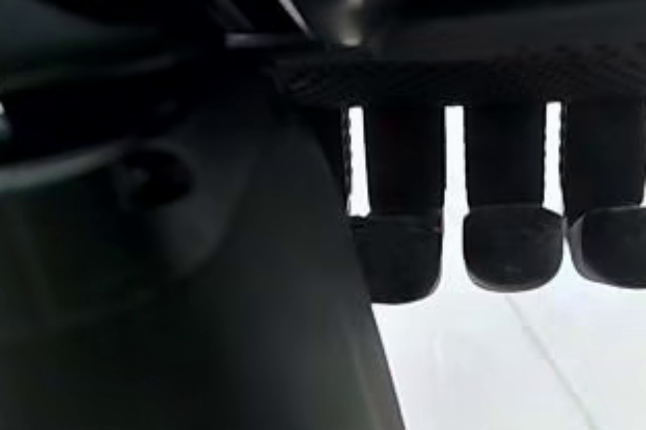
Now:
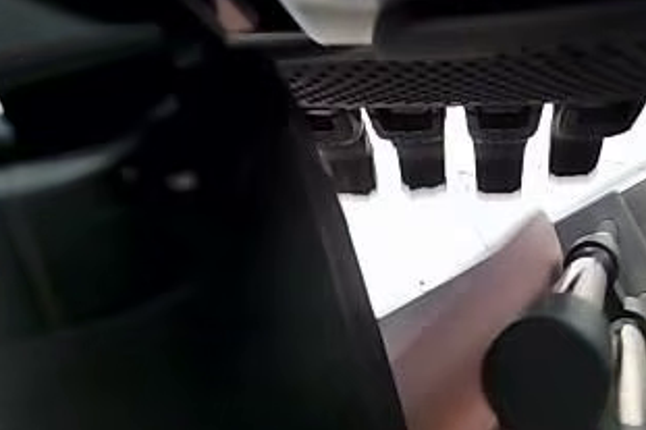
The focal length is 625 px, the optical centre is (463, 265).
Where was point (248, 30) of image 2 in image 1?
on the gripper
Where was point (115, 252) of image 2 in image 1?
on the gripper
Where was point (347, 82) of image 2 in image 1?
on the gripper
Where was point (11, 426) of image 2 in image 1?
on the gripper
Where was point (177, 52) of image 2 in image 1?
on the gripper
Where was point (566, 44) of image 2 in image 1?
on the gripper
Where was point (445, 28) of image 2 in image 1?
on the gripper
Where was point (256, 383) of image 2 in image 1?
on the gripper
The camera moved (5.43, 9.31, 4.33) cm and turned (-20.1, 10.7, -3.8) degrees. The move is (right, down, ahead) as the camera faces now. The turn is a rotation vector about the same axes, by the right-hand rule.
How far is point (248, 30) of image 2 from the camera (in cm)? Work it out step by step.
Match in image 1: it moves with the camera, so can't triangulate
Depth by eye: about 6.2 cm
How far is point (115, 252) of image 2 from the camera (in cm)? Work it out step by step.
Match in image 1: it moves with the camera, so can't triangulate
Depth by eye: about 5.0 cm
